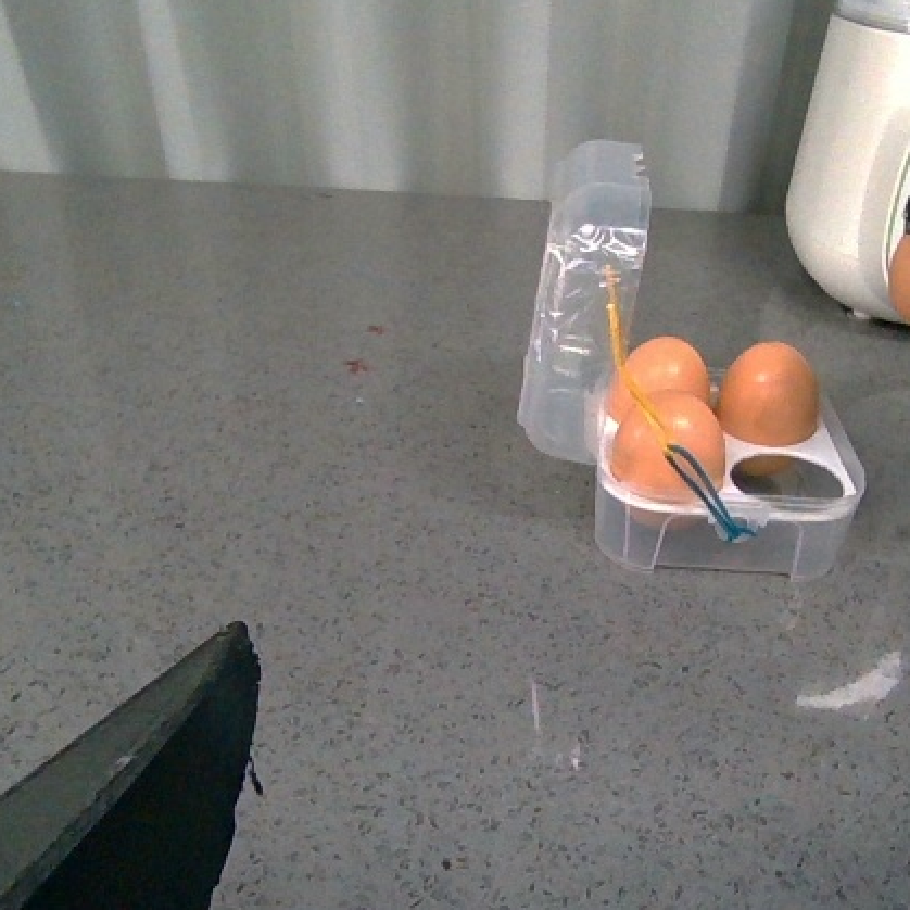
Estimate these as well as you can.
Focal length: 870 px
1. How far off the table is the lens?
20.4cm
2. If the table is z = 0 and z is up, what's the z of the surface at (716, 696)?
0.0cm
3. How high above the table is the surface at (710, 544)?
1.5cm
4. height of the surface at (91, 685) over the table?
0.0cm
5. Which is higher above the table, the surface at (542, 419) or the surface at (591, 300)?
the surface at (591, 300)
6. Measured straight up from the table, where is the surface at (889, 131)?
11.8cm
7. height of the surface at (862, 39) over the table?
15.9cm
